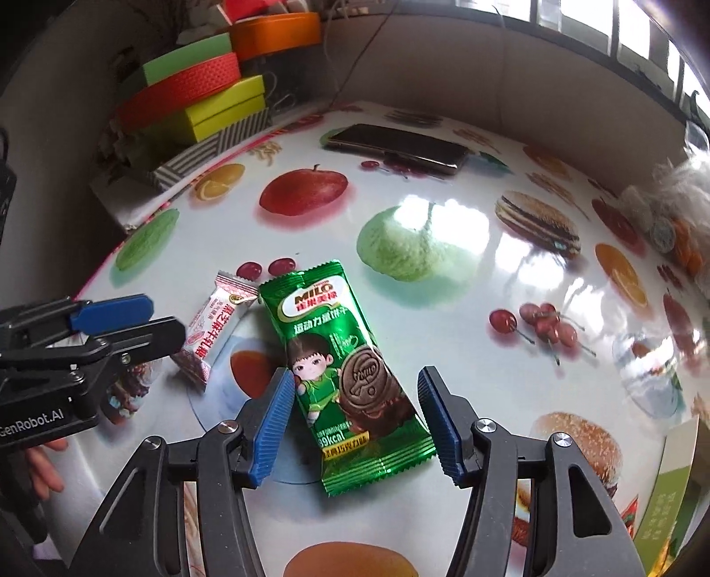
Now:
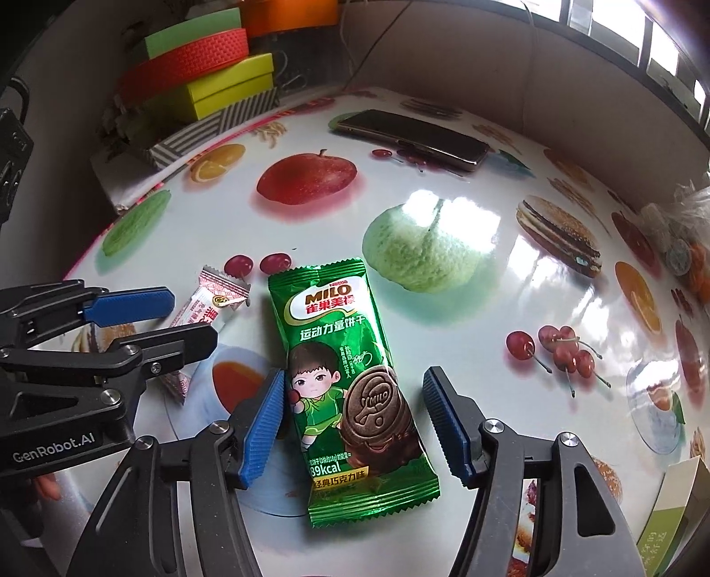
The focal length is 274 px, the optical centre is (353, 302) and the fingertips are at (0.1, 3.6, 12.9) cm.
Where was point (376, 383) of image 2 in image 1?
[364, 360]
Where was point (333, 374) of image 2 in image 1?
[326, 357]
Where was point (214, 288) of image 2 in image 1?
[229, 289]
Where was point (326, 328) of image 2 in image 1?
[315, 321]
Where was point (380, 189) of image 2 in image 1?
[369, 196]
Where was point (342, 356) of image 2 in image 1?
[332, 342]
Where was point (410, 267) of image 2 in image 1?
[399, 261]
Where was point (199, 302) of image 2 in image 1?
[218, 301]
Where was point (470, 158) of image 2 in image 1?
[451, 162]
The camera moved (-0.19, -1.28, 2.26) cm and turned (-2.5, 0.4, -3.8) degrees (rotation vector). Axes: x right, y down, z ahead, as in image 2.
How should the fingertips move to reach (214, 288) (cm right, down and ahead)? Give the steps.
Match in image 1: (229, 289)
Lens distortion: small
With the camera's turn undone = (229, 289) rotated by (2.5, -0.4, 3.8) degrees = (228, 269)
Parallax in y = 269 - 288 = -19 px
Pixels from centre = 269 - 302 = -33 px
Depth = (focal length · move down - pixels from centre · move ahead) / parallax = (274 · (-1.28) - (-33) · 2.26) / (-19) = (-350.72 - (-74.58)) / (-19) = -276.14 / (-19) = 14.5 cm
Right of the camera ≈ -8.2 cm
Down from the camera ≈ -0.8 cm
Offset = (right, down, depth) - fingertips = (-8.2, -0.8, 14.5) - (0.1, 3.6, 12.9) = (-8.3, -4.4, 1.6) cm
Between the fingers? no
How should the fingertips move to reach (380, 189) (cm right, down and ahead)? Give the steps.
Match in image 1: (369, 196)
Lens distortion: small
With the camera's turn undone = (369, 196) rotated by (2.5, -0.4, 3.8) degrees = (375, 183)
Parallax in y = 183 - 189 = -6 px, too small to triangulate
Estimated depth ≈ 19.8 cm
Right of the camera ≈ 2.0 cm
Down from the camera ≈ -8.7 cm
Offset = (right, down, depth) - fingertips = (2.0, -8.7, 19.8) - (0.1, 3.6, 12.9) = (1.9, -12.3, 6.9) cm
Between the fingers? no
